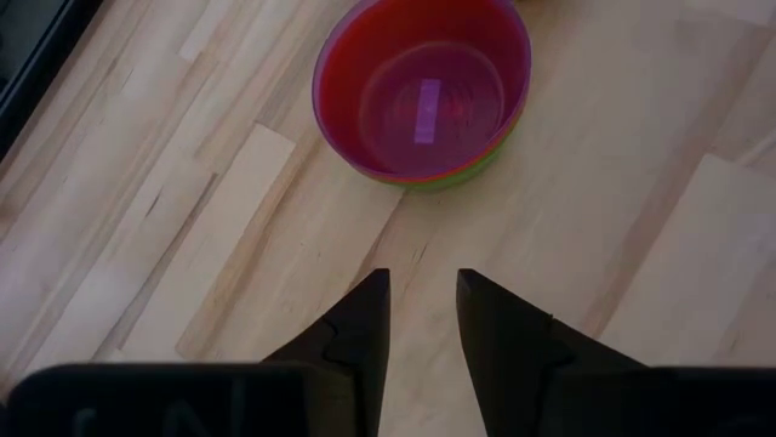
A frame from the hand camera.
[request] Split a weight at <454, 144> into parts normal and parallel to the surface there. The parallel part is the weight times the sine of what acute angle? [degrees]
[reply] 2
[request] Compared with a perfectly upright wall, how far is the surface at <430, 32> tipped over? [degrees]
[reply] 16
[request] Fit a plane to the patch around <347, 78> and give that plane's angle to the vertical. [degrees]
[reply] 9
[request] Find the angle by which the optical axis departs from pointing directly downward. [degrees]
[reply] 20
